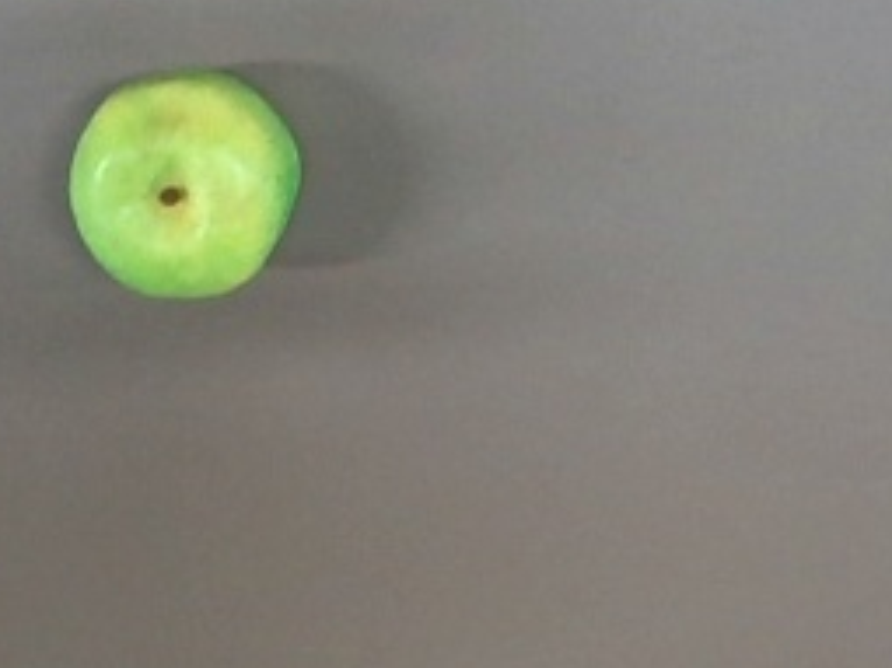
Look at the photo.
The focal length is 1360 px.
What distance is the apple at [187, 159] from the camera at?
About 45.7cm.
What width must the gripper clear to close on the apple at [187, 159]?
About 7.7cm.
